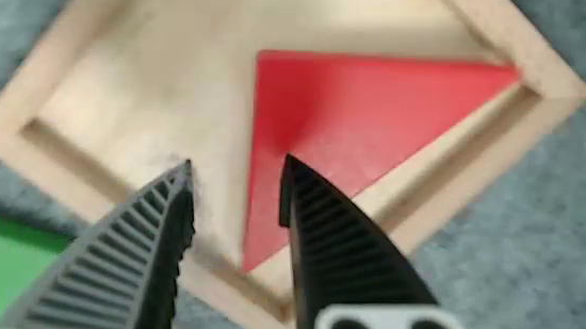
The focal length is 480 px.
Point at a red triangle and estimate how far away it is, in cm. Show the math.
Position in the image: (353, 116)
Edge pixels: (295, 52), (383, 175)
Size in pixels = sqrt((383 - 295)^2 + (175 - 52)^2) = 151 px
Actual size: about 4.7 cm
Distance = focal length * actual size / size in pixels = 480 * 4.7 / 151 = 14.9 cm
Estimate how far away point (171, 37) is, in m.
0.140
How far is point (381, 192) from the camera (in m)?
0.157
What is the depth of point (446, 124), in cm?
14.1
